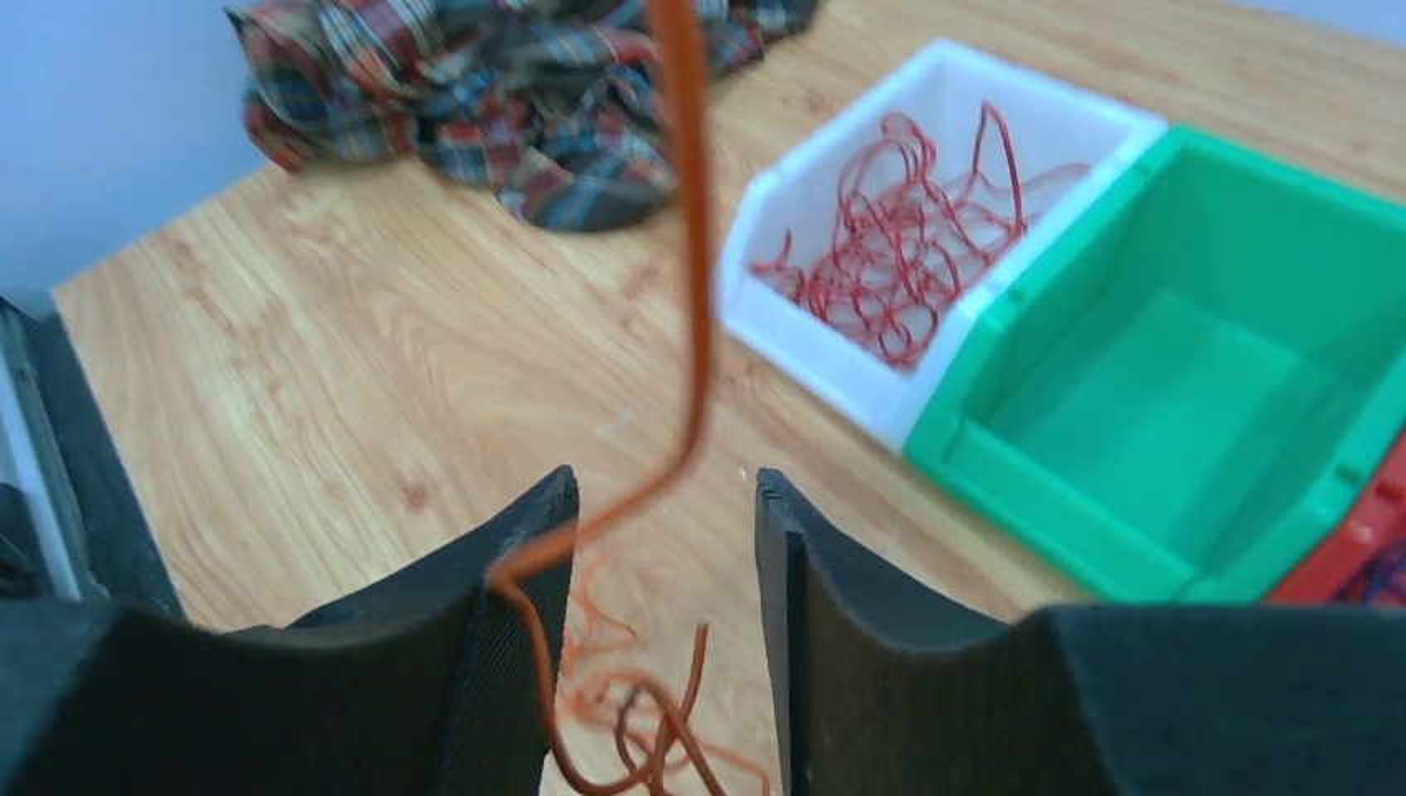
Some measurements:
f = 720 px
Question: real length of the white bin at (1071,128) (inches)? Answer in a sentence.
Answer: Lengthwise, the white bin at (1071,128) comes in at around 7.4 inches.

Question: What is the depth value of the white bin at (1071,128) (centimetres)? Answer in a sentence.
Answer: From where the picture was taken, the white bin at (1071,128) is about 32.7 centimetres away.

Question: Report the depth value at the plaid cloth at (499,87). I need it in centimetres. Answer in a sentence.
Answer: The depth of the plaid cloth at (499,87) is 44.3 centimetres.

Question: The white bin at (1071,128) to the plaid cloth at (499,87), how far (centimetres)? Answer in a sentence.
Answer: The actual distance between the white bin at (1071,128) and the plaid cloth at (499,87) is close to 32.6 centimetres.

